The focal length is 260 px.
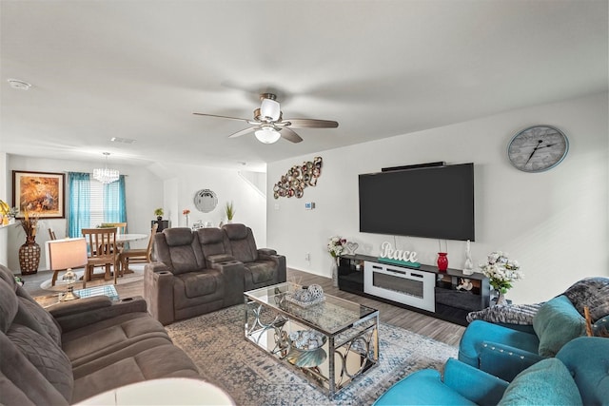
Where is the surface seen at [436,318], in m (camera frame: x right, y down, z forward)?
(1.60, 1.40, 3.21)

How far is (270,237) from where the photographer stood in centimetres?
630

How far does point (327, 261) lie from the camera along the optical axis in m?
4.99

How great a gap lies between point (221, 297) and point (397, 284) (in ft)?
7.75

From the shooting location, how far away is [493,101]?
2.71 meters

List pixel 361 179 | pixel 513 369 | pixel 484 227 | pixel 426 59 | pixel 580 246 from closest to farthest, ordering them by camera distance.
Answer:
pixel 513 369
pixel 426 59
pixel 580 246
pixel 484 227
pixel 361 179

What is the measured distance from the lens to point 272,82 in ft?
7.47

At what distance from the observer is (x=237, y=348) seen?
2.50 m

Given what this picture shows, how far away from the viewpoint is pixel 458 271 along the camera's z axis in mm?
3262

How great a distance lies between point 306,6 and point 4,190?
22.5 feet

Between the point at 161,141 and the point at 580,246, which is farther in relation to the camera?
the point at 161,141

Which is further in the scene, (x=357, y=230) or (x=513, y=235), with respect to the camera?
(x=357, y=230)

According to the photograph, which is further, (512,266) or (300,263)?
(300,263)

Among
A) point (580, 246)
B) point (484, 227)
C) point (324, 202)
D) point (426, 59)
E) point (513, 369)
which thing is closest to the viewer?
point (513, 369)

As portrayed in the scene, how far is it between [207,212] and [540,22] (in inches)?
284

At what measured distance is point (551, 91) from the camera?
2494 mm

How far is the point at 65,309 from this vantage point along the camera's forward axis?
75.6 inches

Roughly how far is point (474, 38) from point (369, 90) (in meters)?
0.90

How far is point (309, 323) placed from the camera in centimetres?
209

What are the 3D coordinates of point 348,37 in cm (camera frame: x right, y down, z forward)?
(28, -105, 169)

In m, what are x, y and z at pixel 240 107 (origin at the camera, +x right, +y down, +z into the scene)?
(-0.69, -1.02, 2.85)

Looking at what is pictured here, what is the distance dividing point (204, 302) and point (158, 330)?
4.69ft

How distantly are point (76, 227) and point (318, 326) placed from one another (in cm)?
664
